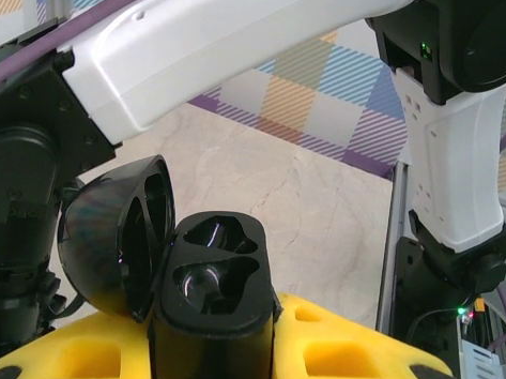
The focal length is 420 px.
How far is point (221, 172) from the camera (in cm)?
63.1
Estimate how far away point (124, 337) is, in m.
0.07
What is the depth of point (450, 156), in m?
0.30
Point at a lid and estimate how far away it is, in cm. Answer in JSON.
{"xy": [116, 227], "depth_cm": 7.5}
